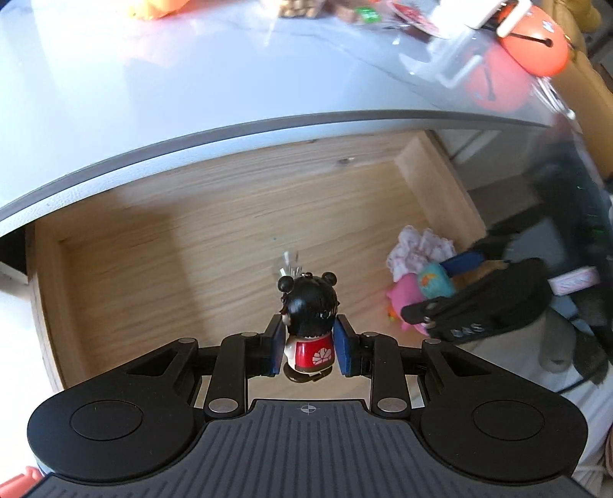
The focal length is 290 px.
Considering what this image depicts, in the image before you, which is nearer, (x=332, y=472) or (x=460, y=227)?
(x=332, y=472)

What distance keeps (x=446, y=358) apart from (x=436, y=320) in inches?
4.57

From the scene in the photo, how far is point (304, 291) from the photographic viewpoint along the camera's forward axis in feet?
0.417

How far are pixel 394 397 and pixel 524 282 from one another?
14.5 centimetres

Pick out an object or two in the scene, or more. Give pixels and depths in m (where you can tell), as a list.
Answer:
- open wooden drawer (191, 245)
- grey countertop (191, 95)
- small doll keychain (309, 321): 0.126 m

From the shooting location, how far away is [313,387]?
232mm

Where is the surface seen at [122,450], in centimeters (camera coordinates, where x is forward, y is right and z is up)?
(3.7, -3.9, -4.0)

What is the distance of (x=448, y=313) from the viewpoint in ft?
0.597

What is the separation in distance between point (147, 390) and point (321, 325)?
0.083m

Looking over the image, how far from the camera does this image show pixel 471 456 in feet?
0.128

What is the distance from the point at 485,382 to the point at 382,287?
22.5 cm

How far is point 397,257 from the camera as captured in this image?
271 mm

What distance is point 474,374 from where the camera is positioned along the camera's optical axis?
0.072 metres

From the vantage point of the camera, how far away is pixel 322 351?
0.129 m

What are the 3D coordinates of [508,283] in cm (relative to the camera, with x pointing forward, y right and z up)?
(15.5, 12.8, -2.0)

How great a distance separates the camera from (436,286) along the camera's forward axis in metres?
0.228

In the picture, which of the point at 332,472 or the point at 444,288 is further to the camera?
the point at 444,288

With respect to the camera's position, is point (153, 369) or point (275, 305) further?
point (275, 305)
